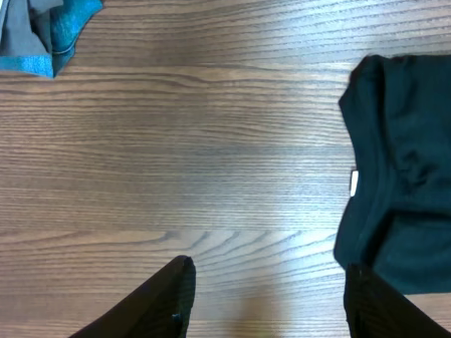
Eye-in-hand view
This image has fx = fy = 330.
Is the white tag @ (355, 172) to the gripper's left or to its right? Right.
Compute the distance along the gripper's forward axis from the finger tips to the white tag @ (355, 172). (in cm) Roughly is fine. Around 20 cm.
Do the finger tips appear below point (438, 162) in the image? Yes.
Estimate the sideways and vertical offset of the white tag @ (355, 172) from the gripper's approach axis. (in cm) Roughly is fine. Right 8 cm, then down 8 cm.
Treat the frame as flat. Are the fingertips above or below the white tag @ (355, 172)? Below.
